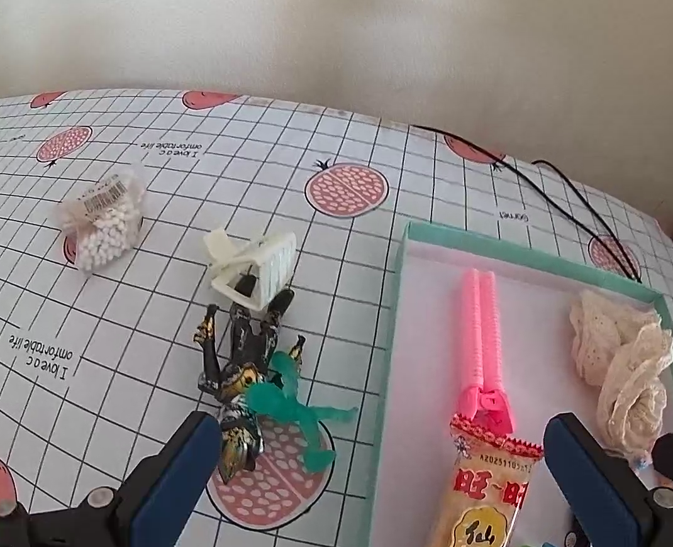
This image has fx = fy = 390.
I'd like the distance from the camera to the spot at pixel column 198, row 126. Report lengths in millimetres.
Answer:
About 352 mm from the camera.
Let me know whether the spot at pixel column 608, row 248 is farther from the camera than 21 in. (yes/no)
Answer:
No
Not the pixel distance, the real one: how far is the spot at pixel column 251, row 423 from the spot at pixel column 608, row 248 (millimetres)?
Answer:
They're about 331 mm apart.
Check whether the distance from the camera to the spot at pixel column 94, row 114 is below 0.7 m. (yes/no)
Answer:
Yes
